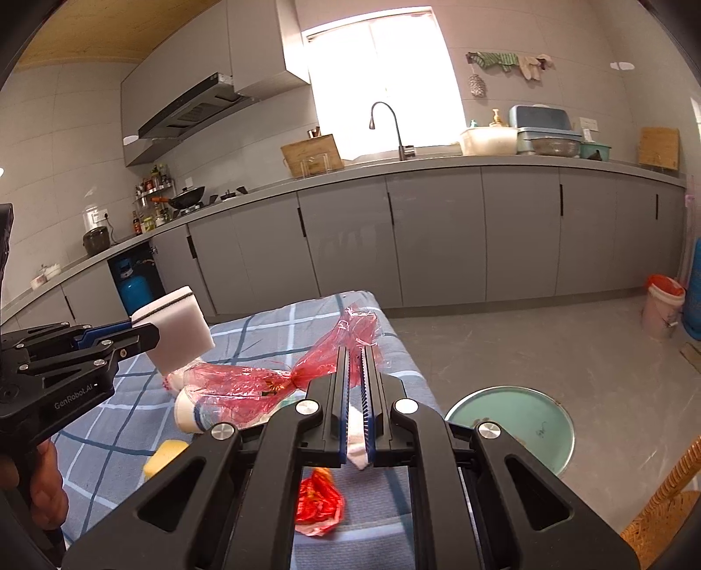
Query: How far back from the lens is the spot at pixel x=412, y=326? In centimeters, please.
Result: 131.1 cm
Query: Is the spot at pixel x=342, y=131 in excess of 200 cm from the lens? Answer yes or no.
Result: no
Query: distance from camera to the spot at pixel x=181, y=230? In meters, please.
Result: 1.467 m
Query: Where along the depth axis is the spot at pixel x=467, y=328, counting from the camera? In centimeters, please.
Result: 119.8 cm
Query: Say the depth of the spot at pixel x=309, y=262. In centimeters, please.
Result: 136.3 cm
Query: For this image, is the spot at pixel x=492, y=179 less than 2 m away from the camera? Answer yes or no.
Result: yes
